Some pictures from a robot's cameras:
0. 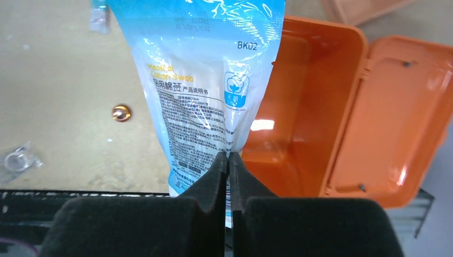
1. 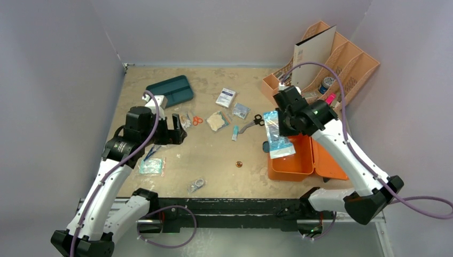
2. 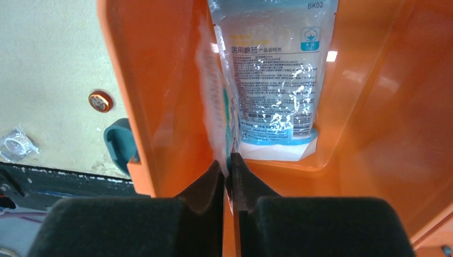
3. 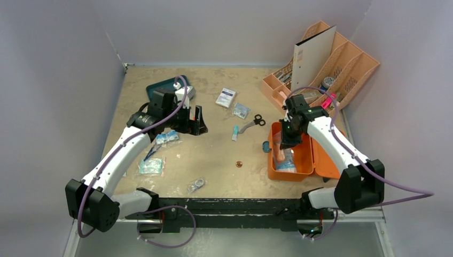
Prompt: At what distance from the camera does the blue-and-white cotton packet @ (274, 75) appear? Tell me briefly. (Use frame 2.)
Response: Roughly 19.7 centimeters from the viewpoint.

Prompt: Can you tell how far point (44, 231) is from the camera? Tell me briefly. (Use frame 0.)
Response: Maybe 41.3 centimeters.

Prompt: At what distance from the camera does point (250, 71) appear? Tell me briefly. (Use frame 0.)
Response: Roughly 12.0 centimeters from the viewpoint.

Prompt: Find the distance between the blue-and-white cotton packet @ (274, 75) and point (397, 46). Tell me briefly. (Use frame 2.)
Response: Just about 9.2 centimeters.

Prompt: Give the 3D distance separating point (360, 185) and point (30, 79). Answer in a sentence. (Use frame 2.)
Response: I get 36.3 centimeters.

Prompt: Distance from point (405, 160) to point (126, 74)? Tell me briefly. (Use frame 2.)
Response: 16.4 centimeters or so.

